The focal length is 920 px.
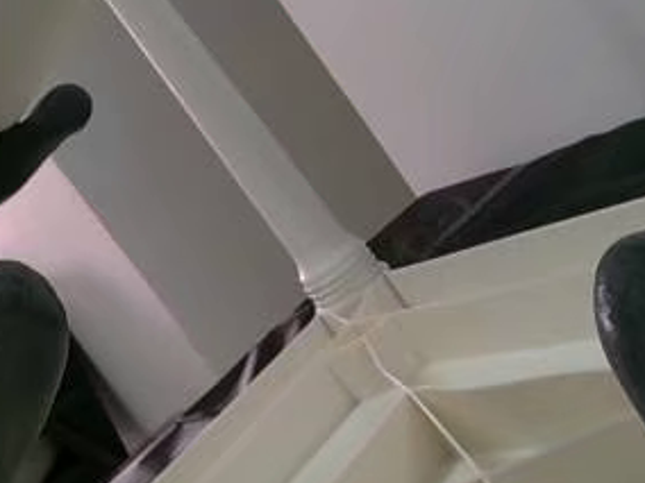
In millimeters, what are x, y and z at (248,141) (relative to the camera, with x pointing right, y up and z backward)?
(-48, 63, -573)

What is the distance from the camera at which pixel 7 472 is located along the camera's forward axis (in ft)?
0.285

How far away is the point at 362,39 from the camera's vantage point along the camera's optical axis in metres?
0.825

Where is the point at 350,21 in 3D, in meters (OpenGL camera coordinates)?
(0.024, 0.200, -0.823)

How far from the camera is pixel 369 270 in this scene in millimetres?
590

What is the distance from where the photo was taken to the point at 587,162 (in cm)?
70.7

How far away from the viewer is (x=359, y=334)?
0.558 meters

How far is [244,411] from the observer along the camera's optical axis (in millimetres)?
523

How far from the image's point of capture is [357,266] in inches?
23.04

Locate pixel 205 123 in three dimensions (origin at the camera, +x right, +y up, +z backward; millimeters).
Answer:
(-72, 72, -553)

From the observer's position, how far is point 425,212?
0.865m

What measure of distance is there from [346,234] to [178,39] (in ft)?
0.539

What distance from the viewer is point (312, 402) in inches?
20.89
